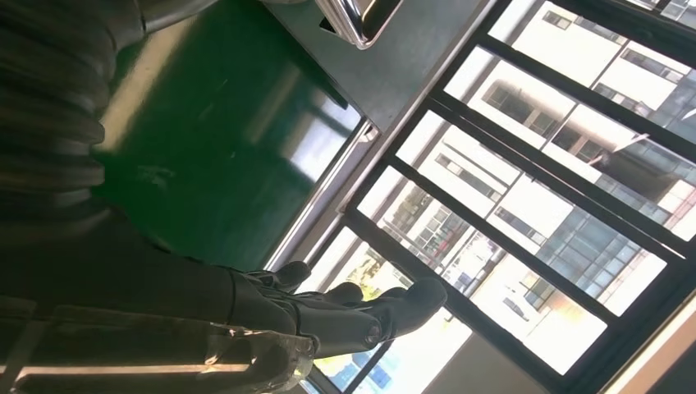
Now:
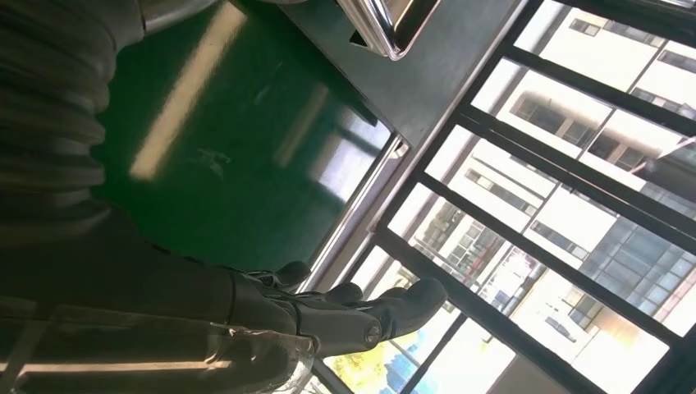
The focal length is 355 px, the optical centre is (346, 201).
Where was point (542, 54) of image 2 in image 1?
[514, 45]
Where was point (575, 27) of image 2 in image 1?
[548, 19]
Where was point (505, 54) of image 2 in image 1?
[480, 42]
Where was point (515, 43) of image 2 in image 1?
[490, 32]
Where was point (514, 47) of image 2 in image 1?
[488, 35]
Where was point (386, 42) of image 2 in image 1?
[353, 31]
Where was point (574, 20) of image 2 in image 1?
[548, 12]
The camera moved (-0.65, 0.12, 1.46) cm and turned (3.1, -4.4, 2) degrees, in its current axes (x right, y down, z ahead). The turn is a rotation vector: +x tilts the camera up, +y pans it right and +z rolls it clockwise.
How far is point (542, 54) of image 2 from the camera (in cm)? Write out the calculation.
In image 1: (514, 45)
Lens distortion: small
Without the rotation = (514, 45) rotated by (-3.1, 4.4, -2) degrees = (539, 56)
Shift in x = 539 − 542 = -3 px, too small to triangulate
Depth ≈ 202.1 cm
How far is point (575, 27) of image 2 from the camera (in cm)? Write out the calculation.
In image 1: (548, 19)
Lens distortion: small
Without the rotation = (548, 19) rotated by (-3.1, 4.4, -2) degrees = (573, 27)
Shift in x = 573 − 575 = -2 px, too small to triangulate
Depth ≈ 192.8 cm
